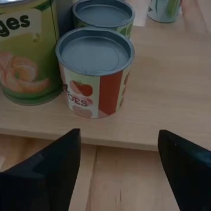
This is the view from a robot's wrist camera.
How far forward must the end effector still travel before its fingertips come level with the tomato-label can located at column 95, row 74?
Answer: 49 mm
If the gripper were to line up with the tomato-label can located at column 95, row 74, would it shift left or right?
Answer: left
